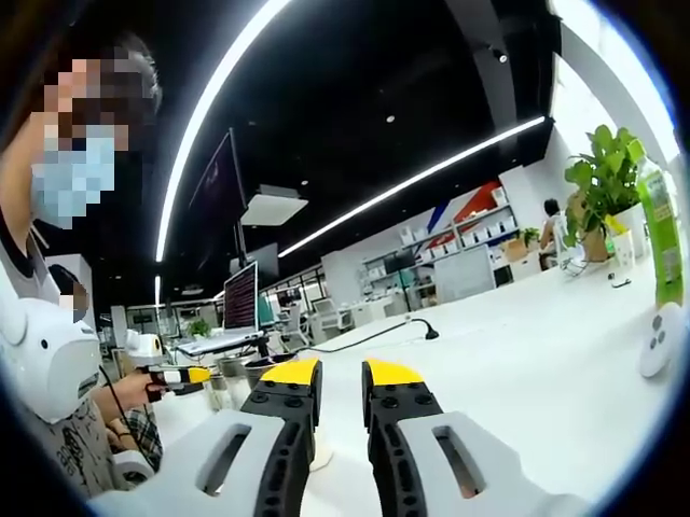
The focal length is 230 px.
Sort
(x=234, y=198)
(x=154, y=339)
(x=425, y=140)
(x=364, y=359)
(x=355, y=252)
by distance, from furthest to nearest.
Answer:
(x=355, y=252), (x=425, y=140), (x=234, y=198), (x=364, y=359), (x=154, y=339)

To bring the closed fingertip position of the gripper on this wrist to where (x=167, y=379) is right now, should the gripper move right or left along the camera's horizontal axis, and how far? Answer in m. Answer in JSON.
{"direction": "left", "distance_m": 0.324}

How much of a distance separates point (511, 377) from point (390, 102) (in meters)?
2.976

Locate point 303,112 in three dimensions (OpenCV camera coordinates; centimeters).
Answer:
(-45.2, -167.5, 221.0)

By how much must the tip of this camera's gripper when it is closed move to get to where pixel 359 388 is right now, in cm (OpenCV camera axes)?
(1.8, 17.3, 22.1)

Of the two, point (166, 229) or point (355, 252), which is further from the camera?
point (355, 252)

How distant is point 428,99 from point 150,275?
7.025 m

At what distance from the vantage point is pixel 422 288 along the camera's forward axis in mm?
4972

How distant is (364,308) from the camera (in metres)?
3.464

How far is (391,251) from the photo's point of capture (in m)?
5.494

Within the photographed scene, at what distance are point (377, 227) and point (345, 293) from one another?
72.76 inches

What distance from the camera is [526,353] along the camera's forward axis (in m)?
0.226

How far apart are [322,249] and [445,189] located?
344.5cm

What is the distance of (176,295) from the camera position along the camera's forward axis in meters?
4.828

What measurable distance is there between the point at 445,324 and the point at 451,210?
16.350 ft

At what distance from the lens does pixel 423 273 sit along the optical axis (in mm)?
5302

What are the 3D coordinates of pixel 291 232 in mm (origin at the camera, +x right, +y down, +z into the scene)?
(-1162, -582, 5066)

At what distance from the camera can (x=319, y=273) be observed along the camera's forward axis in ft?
18.781

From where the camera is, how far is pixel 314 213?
463.1 centimetres

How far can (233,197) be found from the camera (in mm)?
671

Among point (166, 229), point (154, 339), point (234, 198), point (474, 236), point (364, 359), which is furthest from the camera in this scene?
point (474, 236)

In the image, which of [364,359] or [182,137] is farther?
[182,137]

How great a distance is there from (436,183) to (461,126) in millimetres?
1794

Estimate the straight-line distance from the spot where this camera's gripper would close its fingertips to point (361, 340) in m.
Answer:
0.690

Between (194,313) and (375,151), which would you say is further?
(194,313)

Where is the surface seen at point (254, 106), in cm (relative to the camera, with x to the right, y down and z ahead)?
(-94.3, -163.3, 191.4)

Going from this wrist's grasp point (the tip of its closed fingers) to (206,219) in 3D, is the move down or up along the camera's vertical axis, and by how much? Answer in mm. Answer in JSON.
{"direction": "up", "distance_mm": 221}
